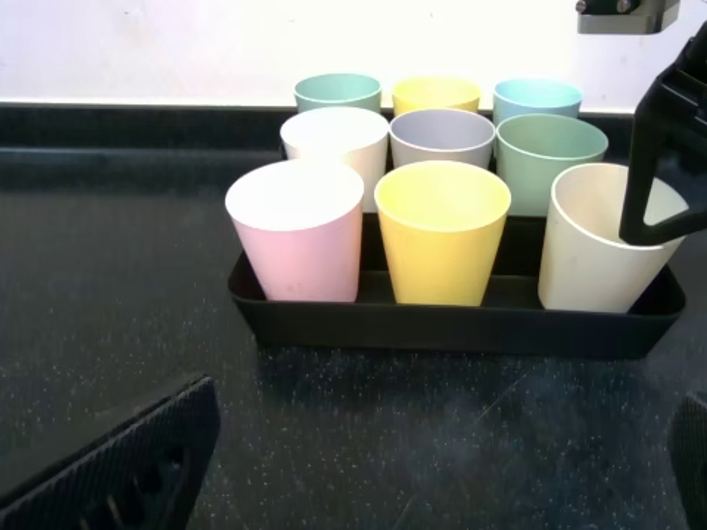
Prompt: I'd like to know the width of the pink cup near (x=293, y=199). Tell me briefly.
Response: 64 millimetres or so.

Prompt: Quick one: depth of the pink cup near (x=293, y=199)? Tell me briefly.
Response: The pink cup near (x=293, y=199) sits about 281 millimetres away.

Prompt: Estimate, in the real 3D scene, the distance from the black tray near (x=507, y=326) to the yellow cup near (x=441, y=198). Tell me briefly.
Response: Around 91 millimetres.

